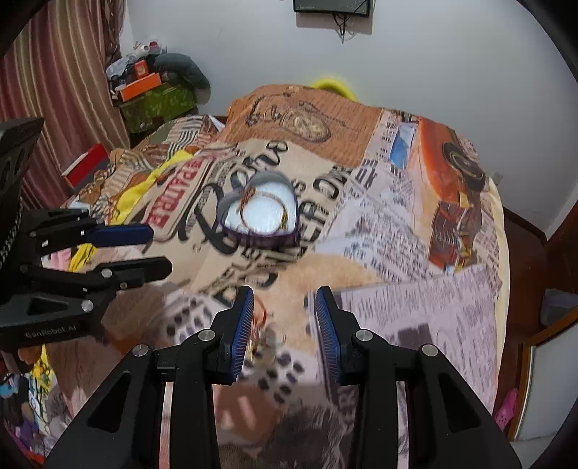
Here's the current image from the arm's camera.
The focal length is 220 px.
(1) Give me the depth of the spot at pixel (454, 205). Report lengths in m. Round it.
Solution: 0.38
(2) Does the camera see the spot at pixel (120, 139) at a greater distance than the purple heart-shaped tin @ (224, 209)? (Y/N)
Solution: Y.
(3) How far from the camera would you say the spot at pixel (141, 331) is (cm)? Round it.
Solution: 16
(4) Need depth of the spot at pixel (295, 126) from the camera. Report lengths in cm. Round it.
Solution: 49
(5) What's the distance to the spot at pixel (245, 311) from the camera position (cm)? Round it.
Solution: 10
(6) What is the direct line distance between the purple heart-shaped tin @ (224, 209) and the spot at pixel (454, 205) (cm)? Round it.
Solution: 47
